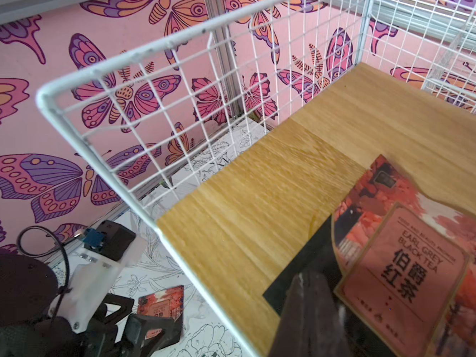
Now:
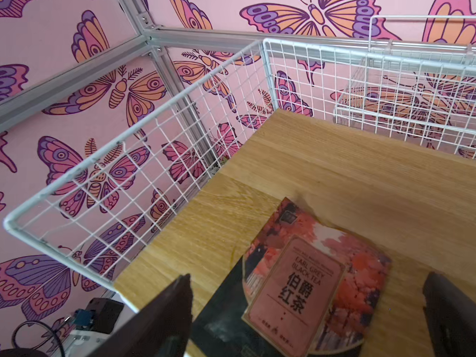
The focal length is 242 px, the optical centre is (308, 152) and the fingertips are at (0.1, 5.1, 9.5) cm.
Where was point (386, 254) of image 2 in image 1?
out of view
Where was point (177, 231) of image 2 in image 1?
[238, 177]
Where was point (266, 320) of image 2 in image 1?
[367, 301]
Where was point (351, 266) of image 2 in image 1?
out of view
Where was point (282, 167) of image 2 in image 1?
[371, 133]
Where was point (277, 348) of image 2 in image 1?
[383, 340]
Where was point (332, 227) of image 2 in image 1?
[444, 203]
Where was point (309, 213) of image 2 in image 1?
[411, 181]
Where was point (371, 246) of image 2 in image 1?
out of view
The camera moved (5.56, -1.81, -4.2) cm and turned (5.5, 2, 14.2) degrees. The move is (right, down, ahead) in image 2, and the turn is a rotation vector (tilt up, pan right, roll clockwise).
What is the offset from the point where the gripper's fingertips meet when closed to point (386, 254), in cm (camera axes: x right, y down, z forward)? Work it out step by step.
Match in image 1: out of view, so can't triangulate
Depth: about 14.8 cm
Right of the camera: about 4.8 cm
Down from the camera: about 5.8 cm
From the fingertips = (right, down, depth) - fingertips = (4.8, 5.8, 14.8) - (0.1, 5.1, 9.5) = (4.7, 0.7, 5.3) cm
Between the fingers? no
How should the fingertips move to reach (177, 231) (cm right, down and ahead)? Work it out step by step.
Match in image 1: (238, 177)
Lens distortion: small
Corrected for the turn = (238, 177) rotated by (-5.5, -2, -14.2) degrees = (239, 219)
Shift in x = 239 - 177 = 62 px
Pixels from centre = 239 - 308 = -69 px
Depth = (focal length * move right - pixels from centre * move ahead) / shift = (242 * 5.56 - (-69) * (-4.2)) / 62 = (1345.52 - 289.8) / 62 = 1055.72 / 62 = 17.0 cm
Right of the camera: about -9.2 cm
Down from the camera: about 5.2 cm
From the fingertips = (right, down, depth) - fingertips = (-9.2, 5.2, 17.0) - (0.1, 5.1, 9.5) = (-9.3, 0.1, 7.5) cm
Between the fingers? no
